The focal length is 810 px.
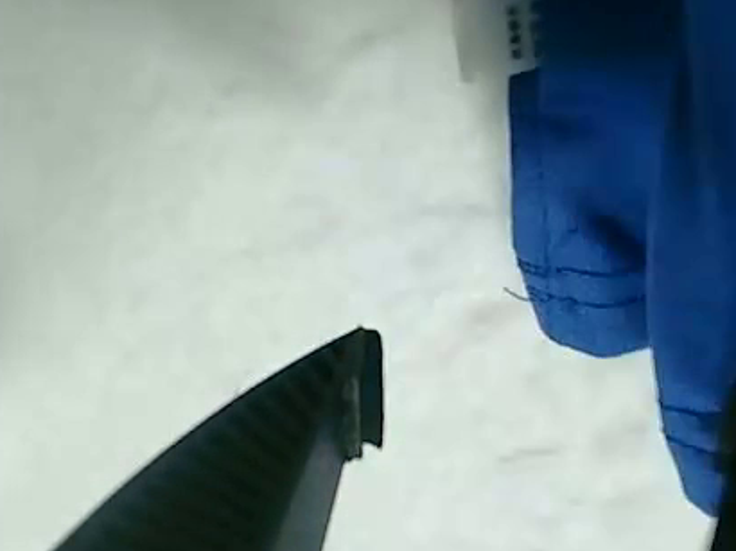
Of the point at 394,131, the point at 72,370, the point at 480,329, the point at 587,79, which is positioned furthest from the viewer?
the point at 72,370

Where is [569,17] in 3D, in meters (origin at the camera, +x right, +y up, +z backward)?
(0.031, 0.040, -0.123)

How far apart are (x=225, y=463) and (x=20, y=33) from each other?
3.82 inches

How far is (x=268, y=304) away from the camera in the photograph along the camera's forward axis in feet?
0.576

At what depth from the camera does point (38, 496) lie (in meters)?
0.231

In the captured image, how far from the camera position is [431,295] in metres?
0.165

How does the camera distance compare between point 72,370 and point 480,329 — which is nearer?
point 480,329

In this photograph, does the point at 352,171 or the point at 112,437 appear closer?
the point at 352,171

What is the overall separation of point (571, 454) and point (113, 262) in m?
0.109

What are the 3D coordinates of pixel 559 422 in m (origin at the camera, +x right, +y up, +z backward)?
(0.042, -0.032, -0.176)

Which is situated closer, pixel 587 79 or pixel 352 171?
pixel 587 79

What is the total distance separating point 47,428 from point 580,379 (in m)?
0.135

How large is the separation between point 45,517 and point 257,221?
12.5 centimetres

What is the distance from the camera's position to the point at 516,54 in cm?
13.3

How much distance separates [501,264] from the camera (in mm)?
157

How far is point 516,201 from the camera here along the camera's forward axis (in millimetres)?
145

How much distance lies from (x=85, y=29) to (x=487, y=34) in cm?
7.3

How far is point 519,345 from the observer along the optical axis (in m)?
0.167

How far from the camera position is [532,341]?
6.51 inches

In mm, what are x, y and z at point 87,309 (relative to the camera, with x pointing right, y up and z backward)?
(-63, -8, -188)

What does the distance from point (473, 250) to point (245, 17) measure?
6.0cm

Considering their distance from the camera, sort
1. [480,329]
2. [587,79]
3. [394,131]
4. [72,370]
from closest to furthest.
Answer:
[587,79], [394,131], [480,329], [72,370]

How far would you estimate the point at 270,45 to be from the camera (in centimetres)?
14.3
